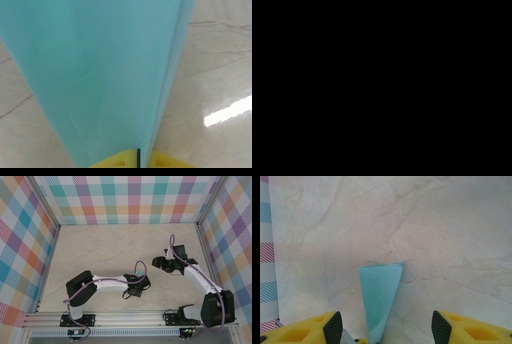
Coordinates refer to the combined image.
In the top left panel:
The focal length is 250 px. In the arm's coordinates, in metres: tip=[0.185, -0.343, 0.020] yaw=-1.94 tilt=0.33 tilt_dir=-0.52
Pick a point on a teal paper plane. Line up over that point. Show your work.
Teal paper plane: at (105, 33)
Spot straight below the gripper: (140, 158)
Gap right in the picture: about -0.012 m
Gap up in the picture: about 0.049 m
Picture right, in the arm's axes = (cos(yaw), sin(yaw)) = (cos(-1.94), sin(-1.94)) = (-0.361, -0.933)
Picture up, in the arm's axes = (-sin(yaw), cos(yaw)) = (0.933, -0.361)
Move = gap right * picture right + gap up * picture up = -0.012 * (-0.361, -0.933) + 0.049 * (0.933, -0.361) = (0.050, -0.006) m
Goal = tip + move = (0.185, -0.343) + (0.050, -0.006) = (0.235, -0.349) m
Length of the move = sqrt(0.050^2 + (-0.006)^2) = 0.050 m
Lined up to begin with (within 0.02 m)? 0.050 >= 0.02, so no
